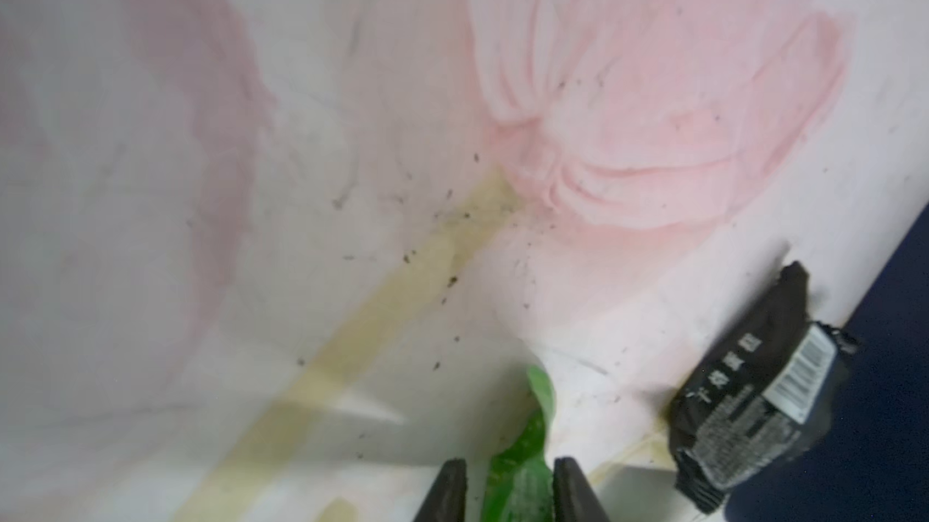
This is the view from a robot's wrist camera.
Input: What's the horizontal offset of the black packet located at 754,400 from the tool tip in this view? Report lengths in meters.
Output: My estimate is 0.080 m right.
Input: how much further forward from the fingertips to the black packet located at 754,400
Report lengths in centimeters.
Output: 2.8 cm more.
